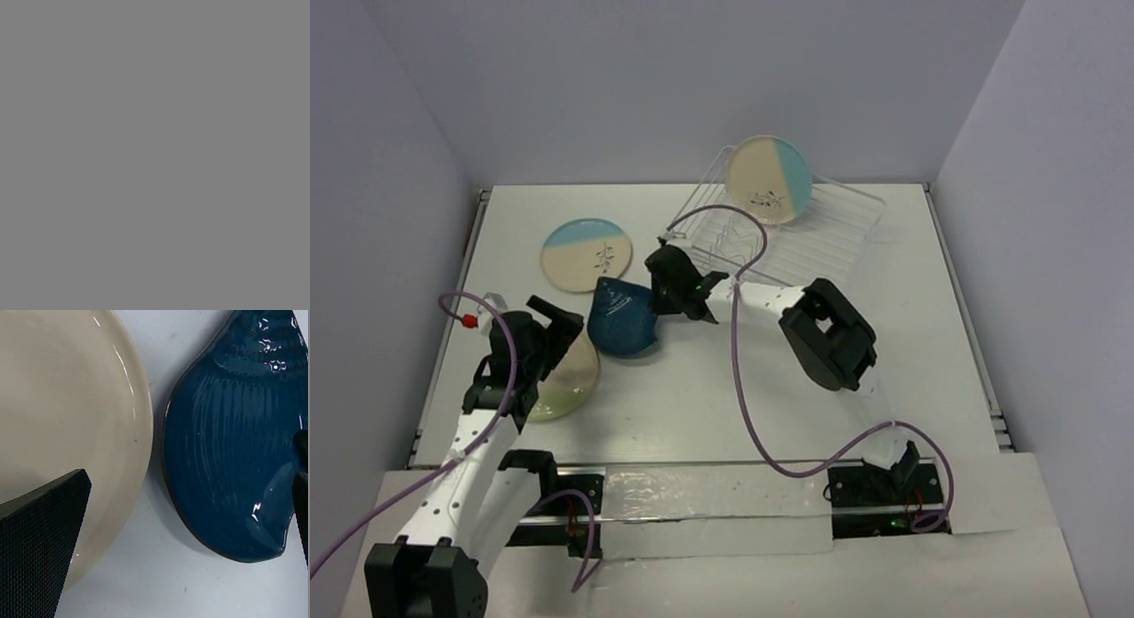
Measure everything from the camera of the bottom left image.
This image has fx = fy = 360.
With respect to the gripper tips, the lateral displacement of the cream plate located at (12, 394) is four inches left.
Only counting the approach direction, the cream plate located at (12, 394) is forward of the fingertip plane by two inches.
